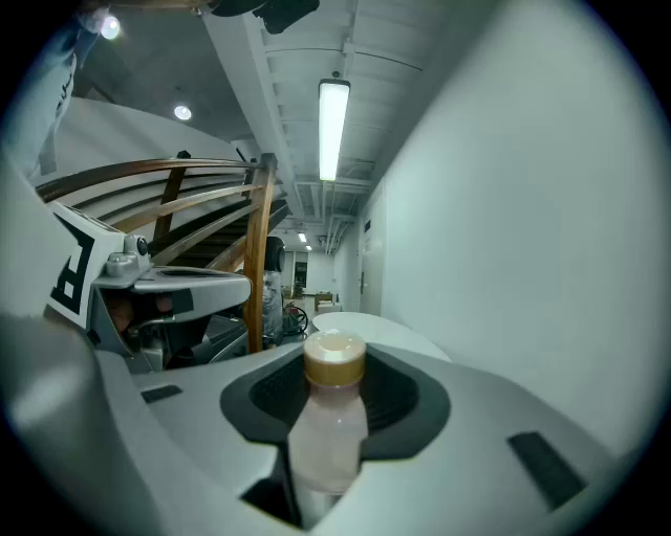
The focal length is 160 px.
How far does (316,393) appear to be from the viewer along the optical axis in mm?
84

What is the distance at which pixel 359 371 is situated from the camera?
0.271 feet

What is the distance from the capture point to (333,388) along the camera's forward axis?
0.266ft

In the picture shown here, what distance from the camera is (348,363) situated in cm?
8.0

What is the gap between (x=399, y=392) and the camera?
0.060 metres

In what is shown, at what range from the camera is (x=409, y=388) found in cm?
5.4
